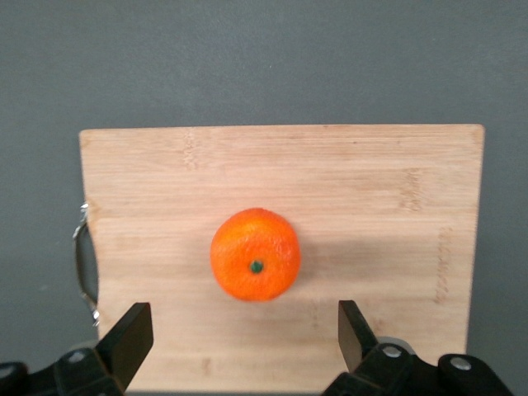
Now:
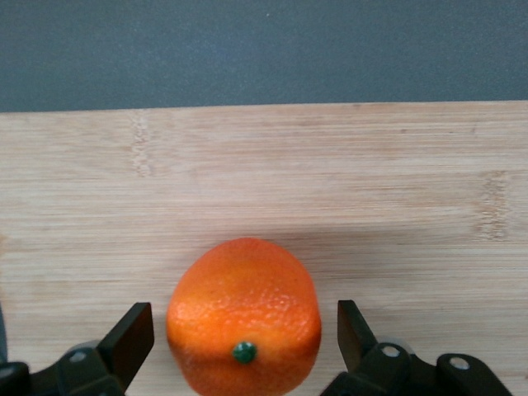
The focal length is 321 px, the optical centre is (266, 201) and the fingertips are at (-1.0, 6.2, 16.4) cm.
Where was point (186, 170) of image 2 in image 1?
[218, 166]
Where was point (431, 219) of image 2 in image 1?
[373, 198]
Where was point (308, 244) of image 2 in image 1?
[294, 213]
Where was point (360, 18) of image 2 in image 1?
[329, 69]
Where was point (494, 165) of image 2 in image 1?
[412, 164]
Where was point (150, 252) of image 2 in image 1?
[193, 218]
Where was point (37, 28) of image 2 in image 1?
[121, 74]
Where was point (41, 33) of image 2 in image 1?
[123, 77]
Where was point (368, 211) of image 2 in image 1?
[333, 193]
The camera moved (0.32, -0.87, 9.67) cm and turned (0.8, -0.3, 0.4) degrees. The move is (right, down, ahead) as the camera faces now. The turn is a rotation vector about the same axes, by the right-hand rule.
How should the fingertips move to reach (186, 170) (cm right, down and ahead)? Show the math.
Same point in image 1: (218, 166)
Lens distortion: small
With the camera's turn undone = (218, 166) rotated by (-0.8, 0.3, -0.4) degrees = (220, 171)
Disparity in x = 220 - 186 = 34 px
Pixels from centre = 220 - 266 = -46 px
Depth = (focal length · move right - pixels from centre · move ahead) / disparity = (321 · 0.32 - (-46) · 9.67) / 34 = (102.72 - (-444.82)) / 34 = 547.54 / 34 = 16.1 cm
Right of the camera = (x - centre x) · depth / focal length = (186 - 266) · 16.1 / 321 = -4.0 cm
Down from the camera = (y - centre y) · depth / focal length = (170 - 201) · 16.1 / 321 = -1.6 cm
Offset = (right, down, depth) - fingertips = (-4.0, -1.6, 16.1) - (-1.0, 6.2, 16.4) = (-3.0, -7.8, -0.3) cm
If I closed now, would that point be between the fingertips? no
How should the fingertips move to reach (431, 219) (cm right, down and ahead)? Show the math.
Same point in image 1: (373, 198)
Lens distortion: small
With the camera's turn undone = (373, 198) rotated by (-0.8, 0.3, -0.4) degrees = (375, 202)
Disparity in x = 375 - 431 = -56 px
Pixels from centre = 375 - 266 = 109 px
Depth = (focal length · move right - pixels from centre · move ahead) / disparity = (321 · 0.32 - 109 · 9.67) / (-56) = (102.72 - 1054.03) / (-56) = -951.31 / (-56) = 17.0 cm
Right of the camera = (x - centre x) · depth / focal length = (431 - 266) · 17.0 / 321 = 8.7 cm
Down from the camera = (y - centre y) · depth / focal length = (219 - 201) · 17.0 / 321 = 1.0 cm
Offset = (right, down, depth) - fingertips = (8.7, 1.0, 17.0) - (-1.0, 6.2, 16.4) = (9.7, -5.2, 0.6) cm
If I closed now, would that point be between the fingertips? no
